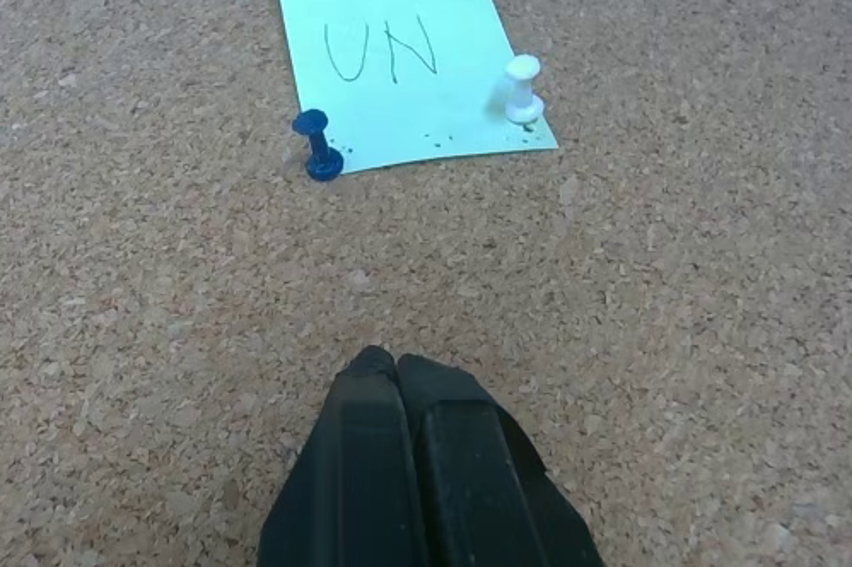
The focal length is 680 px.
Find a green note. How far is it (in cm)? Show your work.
Location: (405, 60)
Edges: (295, 75), (513, 48)
Apparent size = √((513 − 295)² + (75 − 48)²) = 220 px
Physical size ≈ 5.2 cm
Depth = focal length × physical size / apparent size = 680 × 5.2 / 220 = 16.1 cm
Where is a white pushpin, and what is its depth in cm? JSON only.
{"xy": [521, 89], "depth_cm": 13.6}
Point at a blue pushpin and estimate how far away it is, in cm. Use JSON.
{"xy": [316, 149], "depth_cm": 12.9}
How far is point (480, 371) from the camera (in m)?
0.11
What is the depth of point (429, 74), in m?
0.15
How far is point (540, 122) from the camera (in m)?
0.14
